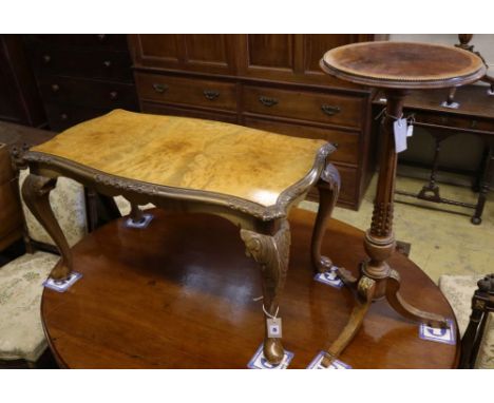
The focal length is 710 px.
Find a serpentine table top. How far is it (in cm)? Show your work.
Location: (187, 154)
Edge pixels: (33, 148), (311, 167)
Size in the image = √((311 - 33)² + (167 - 148)²) = 279 px
Physical size ≈ 71.0 cm
Distance = focal length · physical size / size in the image = 710 · 71.0 / 279 = 180.7 cm
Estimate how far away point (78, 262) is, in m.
2.042
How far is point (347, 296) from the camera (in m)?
1.849
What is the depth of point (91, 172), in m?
1.753
